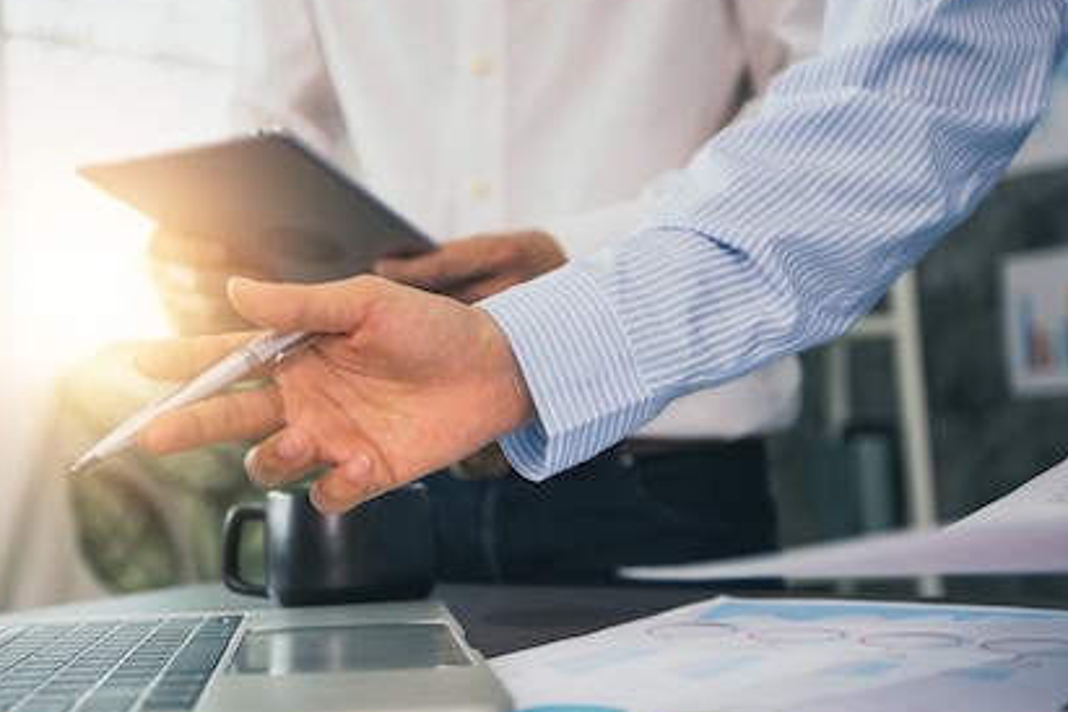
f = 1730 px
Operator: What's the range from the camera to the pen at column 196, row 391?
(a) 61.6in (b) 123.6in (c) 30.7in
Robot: c
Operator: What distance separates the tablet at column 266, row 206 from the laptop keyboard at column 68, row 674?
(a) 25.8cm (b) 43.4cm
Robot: b
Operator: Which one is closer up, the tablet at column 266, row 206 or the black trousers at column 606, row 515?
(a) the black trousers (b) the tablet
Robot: b
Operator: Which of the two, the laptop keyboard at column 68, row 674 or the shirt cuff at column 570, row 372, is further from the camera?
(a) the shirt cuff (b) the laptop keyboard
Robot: a
